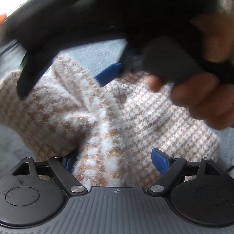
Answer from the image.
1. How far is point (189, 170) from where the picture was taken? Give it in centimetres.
9.1 cm
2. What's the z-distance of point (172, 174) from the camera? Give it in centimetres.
7.7 cm
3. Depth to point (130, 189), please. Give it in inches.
2.4 in
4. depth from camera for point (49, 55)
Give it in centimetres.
6.4 cm
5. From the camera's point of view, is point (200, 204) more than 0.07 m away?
no
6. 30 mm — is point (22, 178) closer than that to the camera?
no
